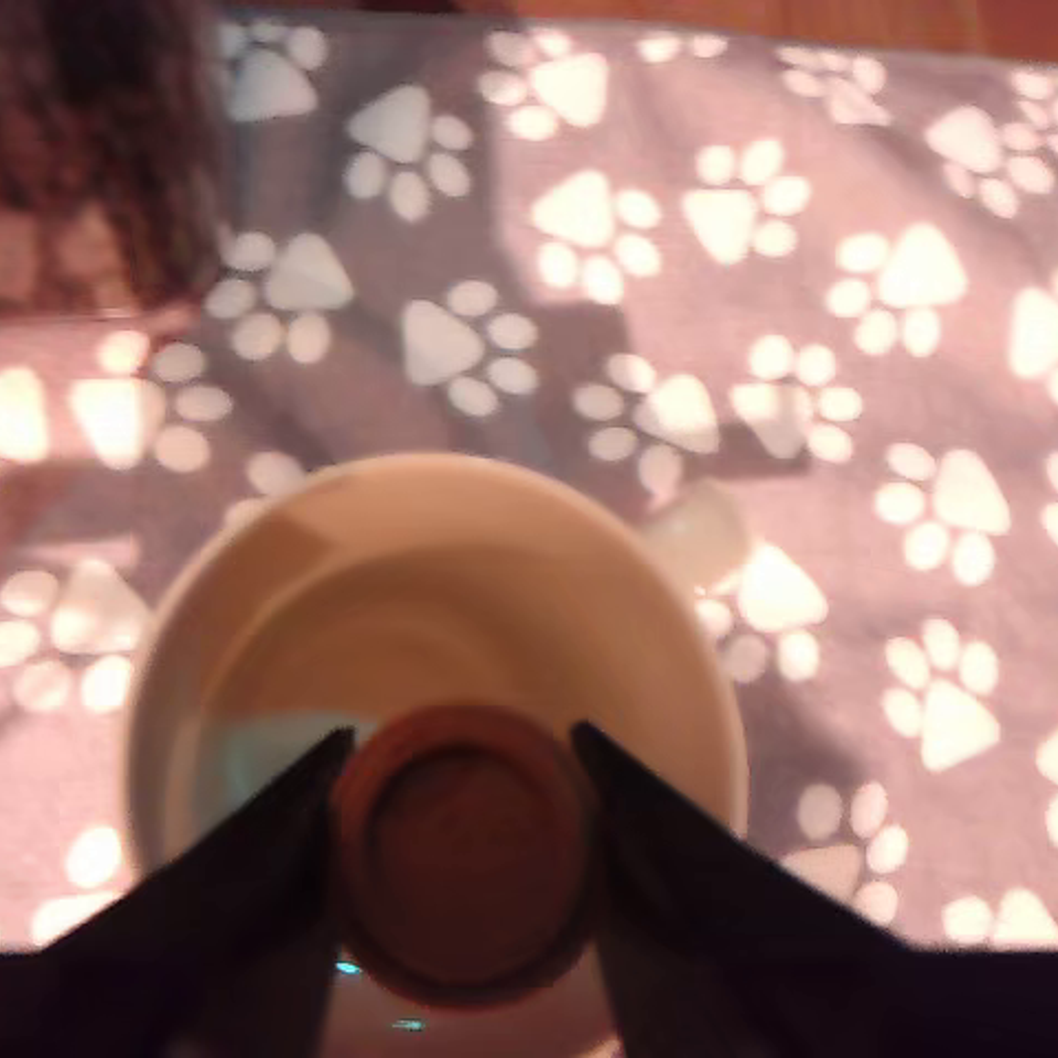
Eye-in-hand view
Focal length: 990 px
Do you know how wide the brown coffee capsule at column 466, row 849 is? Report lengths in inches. roughly 1.0in
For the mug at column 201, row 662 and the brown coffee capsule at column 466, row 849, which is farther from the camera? That's the mug.
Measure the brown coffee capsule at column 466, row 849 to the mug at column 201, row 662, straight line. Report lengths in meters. About 0.068m.
